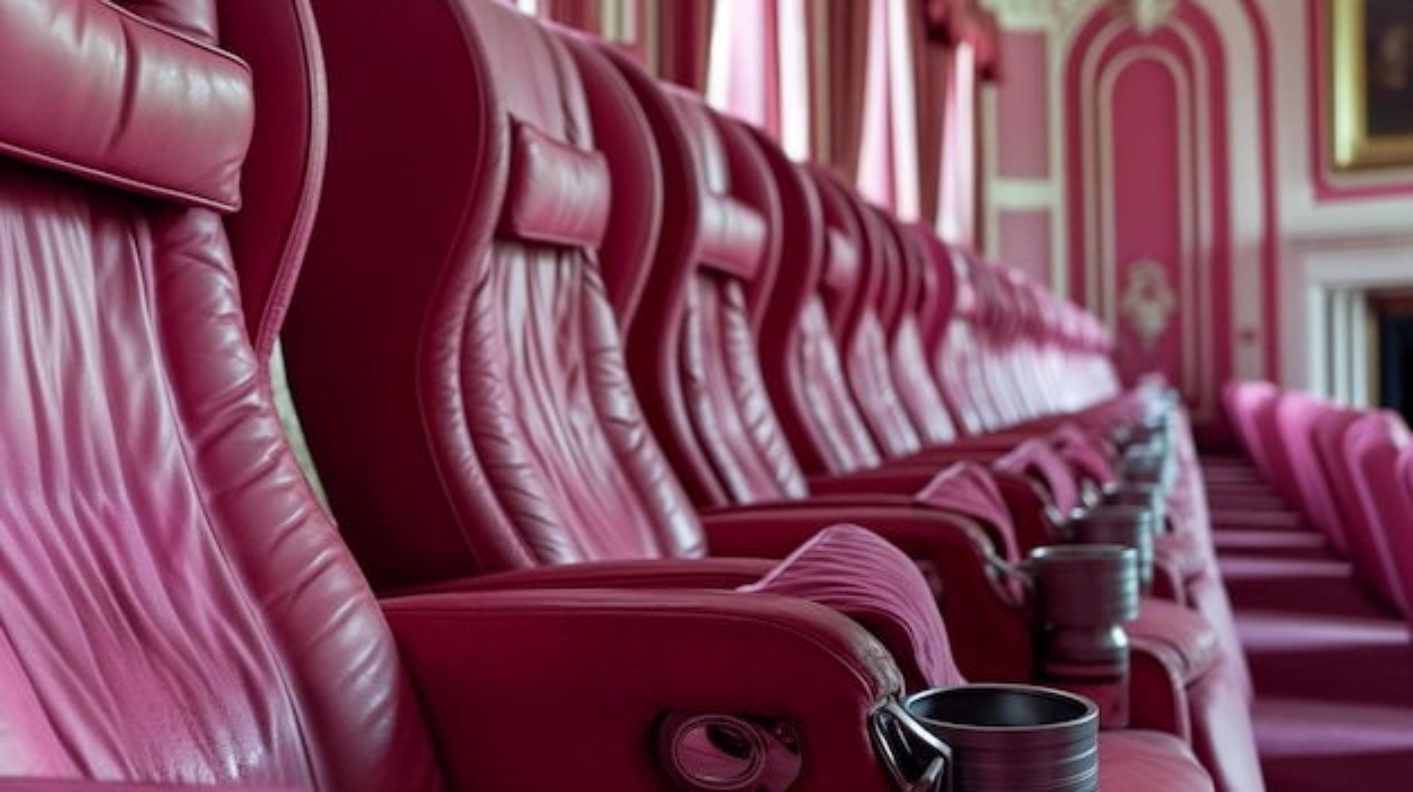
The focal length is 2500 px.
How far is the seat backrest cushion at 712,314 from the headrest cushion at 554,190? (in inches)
42.7

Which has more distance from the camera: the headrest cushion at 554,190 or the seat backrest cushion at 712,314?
seat backrest cushion

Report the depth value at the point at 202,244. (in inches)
92.1

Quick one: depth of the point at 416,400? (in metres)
2.917

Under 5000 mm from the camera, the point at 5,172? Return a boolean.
true

